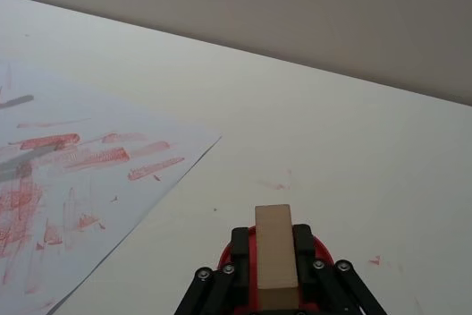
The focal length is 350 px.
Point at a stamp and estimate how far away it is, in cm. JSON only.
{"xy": [273, 246], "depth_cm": 15.5}
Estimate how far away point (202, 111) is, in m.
0.33
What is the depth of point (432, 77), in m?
0.36
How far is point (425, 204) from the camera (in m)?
0.26
